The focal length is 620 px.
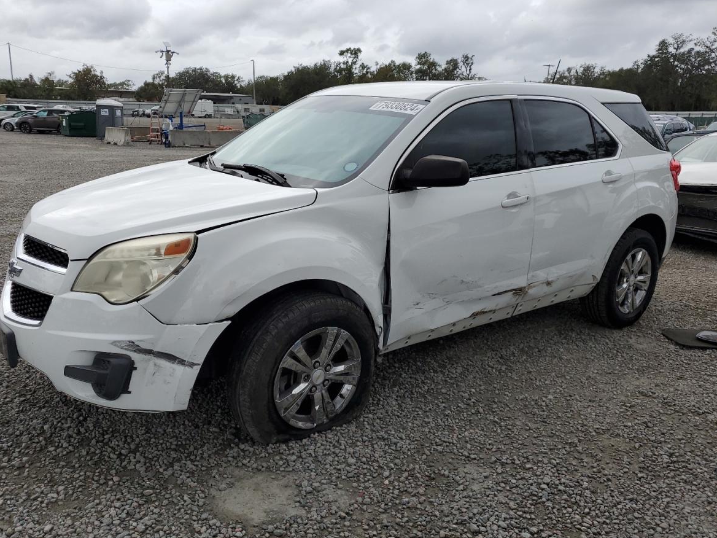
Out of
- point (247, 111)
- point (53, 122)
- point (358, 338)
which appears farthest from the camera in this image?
point (247, 111)

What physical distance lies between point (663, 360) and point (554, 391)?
110 centimetres

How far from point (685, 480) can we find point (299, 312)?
6.71 ft

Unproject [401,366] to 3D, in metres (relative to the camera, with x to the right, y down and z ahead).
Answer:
(0.29, 0.65, 4.13)

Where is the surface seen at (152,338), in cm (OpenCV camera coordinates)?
(-87, 30, 260)

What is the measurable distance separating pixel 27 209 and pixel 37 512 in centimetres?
803

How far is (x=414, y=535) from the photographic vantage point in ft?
8.39

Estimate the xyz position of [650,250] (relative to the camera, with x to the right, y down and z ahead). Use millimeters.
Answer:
(2307, -148, 4908)

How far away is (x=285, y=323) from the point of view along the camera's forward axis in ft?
9.41

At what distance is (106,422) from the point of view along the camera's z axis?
10.7ft

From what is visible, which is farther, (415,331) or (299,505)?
(415,331)

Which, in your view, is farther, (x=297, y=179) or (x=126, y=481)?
(x=297, y=179)

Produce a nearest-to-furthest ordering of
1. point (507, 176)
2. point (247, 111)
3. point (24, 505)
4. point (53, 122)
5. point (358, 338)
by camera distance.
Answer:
point (24, 505) → point (358, 338) → point (507, 176) → point (53, 122) → point (247, 111)

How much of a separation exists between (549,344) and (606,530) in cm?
213

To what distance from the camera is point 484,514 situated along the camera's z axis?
8.81ft

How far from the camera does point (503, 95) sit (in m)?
3.91

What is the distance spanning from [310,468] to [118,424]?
3.57 feet

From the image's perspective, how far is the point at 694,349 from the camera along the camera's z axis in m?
4.67

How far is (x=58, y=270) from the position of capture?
2732 mm

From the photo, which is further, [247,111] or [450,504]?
[247,111]

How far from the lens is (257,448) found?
3092mm

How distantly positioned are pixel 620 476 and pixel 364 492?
1.26 m

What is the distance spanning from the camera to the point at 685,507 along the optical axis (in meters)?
2.81
